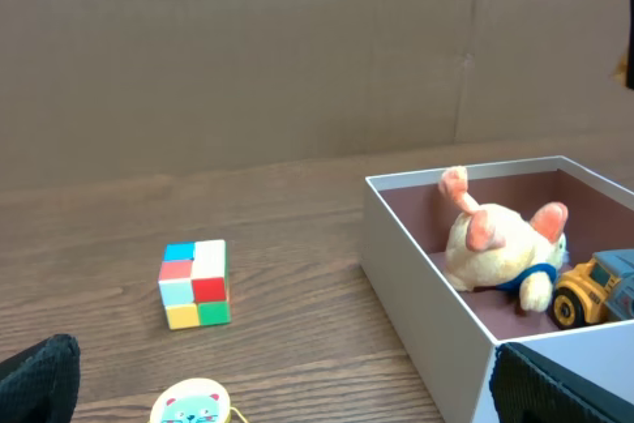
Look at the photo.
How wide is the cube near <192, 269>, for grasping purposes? 0.050 m
